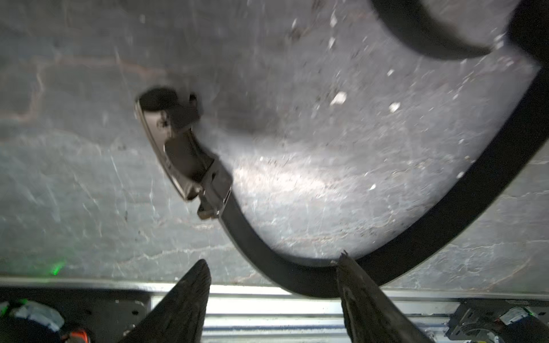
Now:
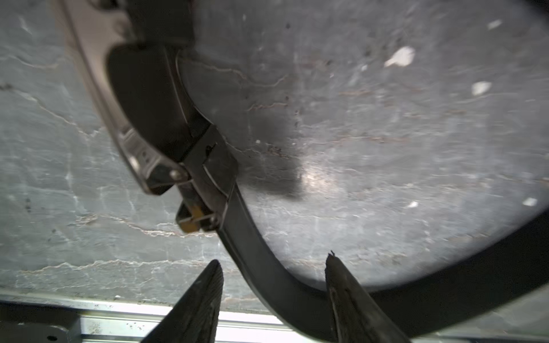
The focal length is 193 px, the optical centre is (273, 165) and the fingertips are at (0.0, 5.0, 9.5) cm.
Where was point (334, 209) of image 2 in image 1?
[317, 197]
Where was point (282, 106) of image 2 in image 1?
[273, 136]
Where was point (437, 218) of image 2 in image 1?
[394, 195]
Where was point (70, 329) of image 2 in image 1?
[146, 305]
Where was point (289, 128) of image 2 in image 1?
[279, 148]
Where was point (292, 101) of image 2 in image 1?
[279, 132]
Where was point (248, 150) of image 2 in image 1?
[256, 165]
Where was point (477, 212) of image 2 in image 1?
[423, 187]
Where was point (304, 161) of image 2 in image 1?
[292, 167]
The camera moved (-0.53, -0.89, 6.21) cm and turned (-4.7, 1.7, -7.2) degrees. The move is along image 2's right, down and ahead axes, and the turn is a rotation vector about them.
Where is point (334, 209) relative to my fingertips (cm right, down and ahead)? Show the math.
Same point in image 1: (317, 197)
Lens distortion: small
With the camera's turn undone = (317, 197) rotated by (4.7, -1.7, 7.2) degrees = (307, 186)
Parallax in x = 307 - 334 = -27 px
Pixels from centre = 307 - 273 = 34 px
Depth = (focal length · move right - pixels from centre · move ahead) / parallax = (193 · (-0.53) - 34 · 6.21) / (-27) = (-102.29 - 211.14) / (-27) = -313.43 / (-27) = 11.6 cm
Right of the camera ≈ 3.6 cm
Down from the camera ≈ 2.5 cm
From the fingertips = (right, down, depth) - fingertips = (3.6, 2.5, 11.6) - (0.0, 5.0, 9.5) = (3.6, -2.5, 2.1) cm
Would the fingertips close on that exact spot? no
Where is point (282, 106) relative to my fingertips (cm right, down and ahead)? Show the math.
Same point in image 1: (273, 136)
Lens distortion: small
With the camera's turn undone = (273, 136) rotated by (4.7, -1.7, 7.2) degrees = (272, 119)
Parallax in y = 119 - 106 = 13 px
Pixels from centre = 119 - 165 = -46 px
Depth = (focal length · move down - pixels from centre · move ahead) / parallax = (193 · (-0.89) - (-46) · 6.21) / 13 = (-171.77 - (-285.66)) / 13 = 113.89 / 13 = 8.8 cm
Right of the camera ≈ 0.4 cm
Down from the camera ≈ -2.5 cm
From the fingertips = (right, down, depth) - fingertips = (0.4, -2.5, 8.8) - (0.0, 5.0, 9.5) = (0.4, -7.5, -0.7) cm
Would the fingertips close on that exact spot? no
